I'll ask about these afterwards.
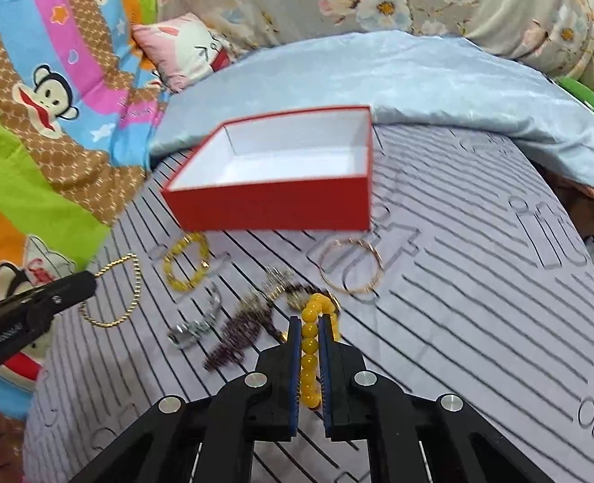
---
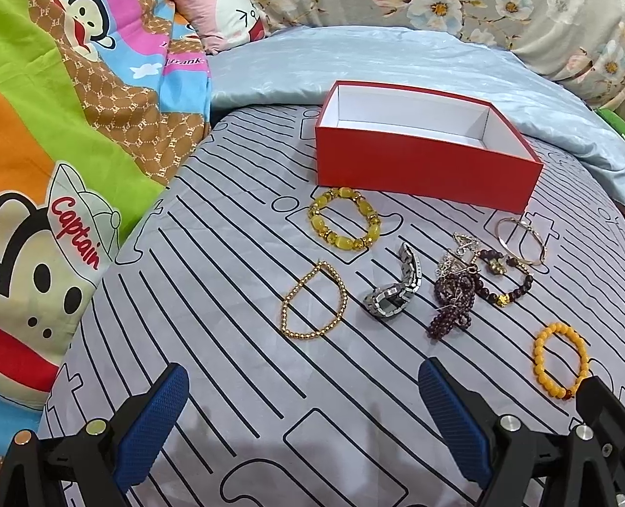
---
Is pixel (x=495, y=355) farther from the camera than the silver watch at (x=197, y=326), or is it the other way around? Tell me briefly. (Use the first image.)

The silver watch at (x=197, y=326).

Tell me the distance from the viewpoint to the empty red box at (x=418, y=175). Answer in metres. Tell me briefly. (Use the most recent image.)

Depth: 0.267 m.

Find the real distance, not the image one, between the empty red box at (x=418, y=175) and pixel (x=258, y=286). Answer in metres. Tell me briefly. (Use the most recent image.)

Roughly 0.179 m in a straight line.

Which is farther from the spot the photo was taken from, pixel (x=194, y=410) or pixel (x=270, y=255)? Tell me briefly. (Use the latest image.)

Farther: pixel (x=270, y=255)

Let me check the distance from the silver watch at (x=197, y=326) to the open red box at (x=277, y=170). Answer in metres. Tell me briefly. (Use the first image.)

About 0.238 m.

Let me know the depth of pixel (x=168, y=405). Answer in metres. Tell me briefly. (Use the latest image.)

Looks like 0.089 m.

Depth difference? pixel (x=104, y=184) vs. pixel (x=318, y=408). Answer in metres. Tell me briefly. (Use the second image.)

It's 0.100 m deeper.

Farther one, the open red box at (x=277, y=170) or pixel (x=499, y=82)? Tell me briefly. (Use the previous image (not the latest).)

I think pixel (x=499, y=82).

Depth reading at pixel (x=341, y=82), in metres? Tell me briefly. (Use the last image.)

Around 0.373 m.

